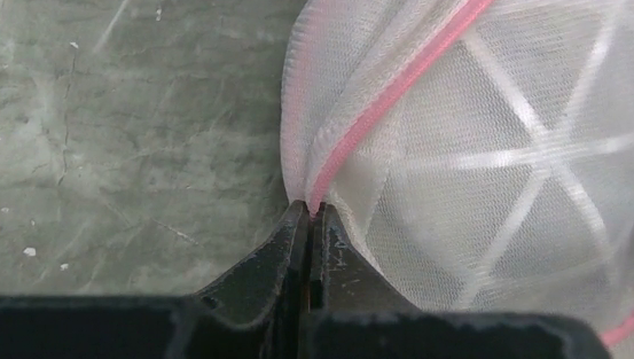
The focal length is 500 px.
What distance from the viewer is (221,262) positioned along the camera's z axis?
0.190 meters

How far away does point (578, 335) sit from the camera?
33 millimetres

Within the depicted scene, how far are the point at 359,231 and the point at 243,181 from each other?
0.204 ft

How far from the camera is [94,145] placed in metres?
0.167

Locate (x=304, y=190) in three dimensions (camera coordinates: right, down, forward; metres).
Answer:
(-0.003, 0.003, 0.142)

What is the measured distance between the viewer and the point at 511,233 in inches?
5.65

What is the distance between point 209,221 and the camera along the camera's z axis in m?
0.187

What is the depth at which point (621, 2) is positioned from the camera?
0.132 meters

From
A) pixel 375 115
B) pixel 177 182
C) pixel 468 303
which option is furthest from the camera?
pixel 177 182

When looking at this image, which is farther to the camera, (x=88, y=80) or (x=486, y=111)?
(x=88, y=80)

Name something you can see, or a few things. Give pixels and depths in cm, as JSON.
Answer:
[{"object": "grey tabletop", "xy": [24, 104], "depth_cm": 15.8}, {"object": "pink zip", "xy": [441, 39], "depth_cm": 12.4}]

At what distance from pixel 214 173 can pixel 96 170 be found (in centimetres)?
4.0

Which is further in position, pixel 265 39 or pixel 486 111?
pixel 265 39

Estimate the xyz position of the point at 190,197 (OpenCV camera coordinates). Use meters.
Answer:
(-0.046, 0.006, 0.183)

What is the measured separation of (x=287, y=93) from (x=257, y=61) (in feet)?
0.124

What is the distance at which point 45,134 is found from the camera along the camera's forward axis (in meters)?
0.161

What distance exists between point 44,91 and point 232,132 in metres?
0.063

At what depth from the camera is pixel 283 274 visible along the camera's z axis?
9.1 centimetres
